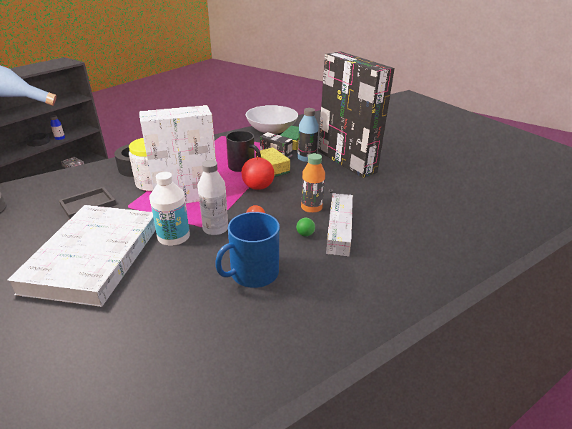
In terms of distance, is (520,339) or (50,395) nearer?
(50,395)

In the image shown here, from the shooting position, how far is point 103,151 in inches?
83.82

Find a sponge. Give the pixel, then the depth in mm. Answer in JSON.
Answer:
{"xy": [276, 161], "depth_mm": 1077}

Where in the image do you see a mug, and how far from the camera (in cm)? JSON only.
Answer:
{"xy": [252, 255], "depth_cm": 70.4}

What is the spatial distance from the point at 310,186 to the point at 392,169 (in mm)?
338

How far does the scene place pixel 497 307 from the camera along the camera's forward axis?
0.60 m

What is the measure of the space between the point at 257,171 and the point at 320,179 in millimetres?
166

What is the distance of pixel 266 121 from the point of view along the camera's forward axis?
1.39 meters

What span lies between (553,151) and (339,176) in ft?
2.30

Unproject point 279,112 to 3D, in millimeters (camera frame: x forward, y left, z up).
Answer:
(1398, 23, 348)

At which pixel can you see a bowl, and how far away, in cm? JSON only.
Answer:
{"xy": [272, 117], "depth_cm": 139.9}

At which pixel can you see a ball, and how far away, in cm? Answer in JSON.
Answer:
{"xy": [305, 227], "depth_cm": 85.2}

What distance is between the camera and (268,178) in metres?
1.00

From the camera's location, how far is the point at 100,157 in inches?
84.58

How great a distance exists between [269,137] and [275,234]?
0.53 meters

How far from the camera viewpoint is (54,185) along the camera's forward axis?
1033mm

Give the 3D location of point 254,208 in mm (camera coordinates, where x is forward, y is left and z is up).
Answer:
(887, 69, 13)

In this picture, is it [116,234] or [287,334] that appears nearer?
[287,334]

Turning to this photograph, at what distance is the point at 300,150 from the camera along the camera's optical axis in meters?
1.16

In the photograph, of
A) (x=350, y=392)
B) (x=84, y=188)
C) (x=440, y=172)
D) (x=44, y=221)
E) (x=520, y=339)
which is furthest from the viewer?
(x=440, y=172)

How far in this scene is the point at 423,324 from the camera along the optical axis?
1.660ft
